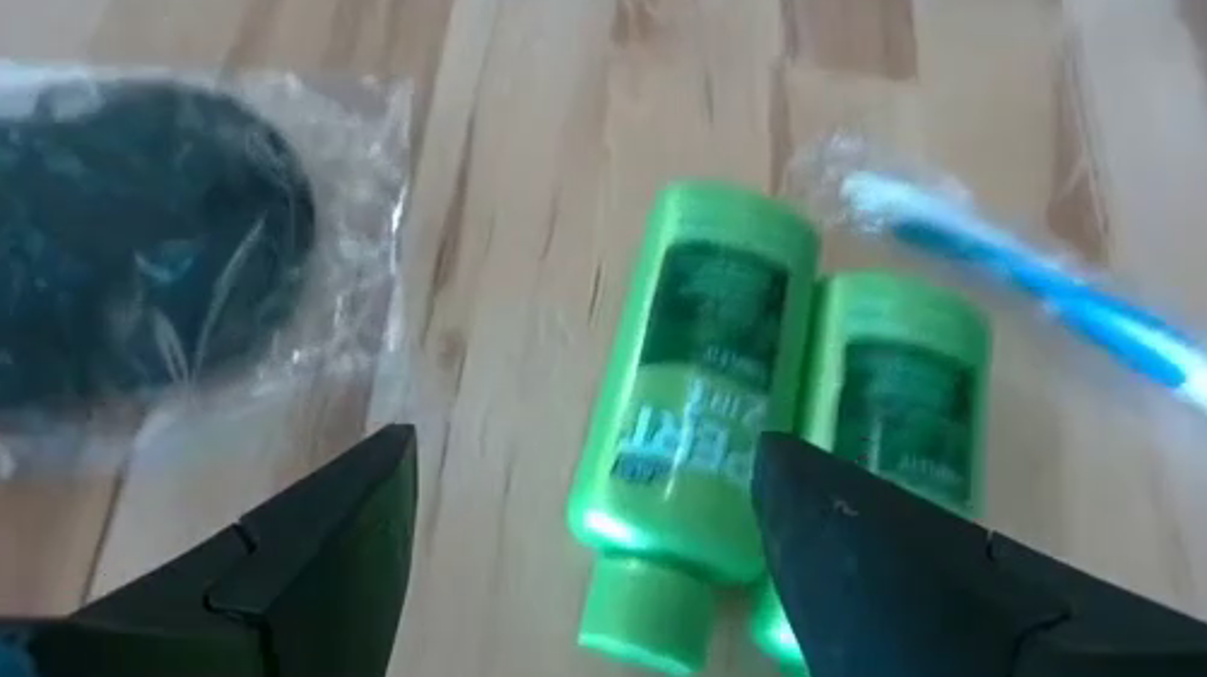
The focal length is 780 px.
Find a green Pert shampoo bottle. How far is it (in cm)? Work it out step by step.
Location: (699, 384)
Edges: (640, 664), (736, 187)
Apparent size = sqrt((736 - 640)^2 + (664 - 187)^2) = 487 px
True size: about 10.0 cm
Depth = focal length * true size / apparent size = 780 * 10.0 / 487 = 16.0 cm
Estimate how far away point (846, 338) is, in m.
0.159
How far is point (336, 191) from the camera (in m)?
0.186
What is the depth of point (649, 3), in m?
0.221
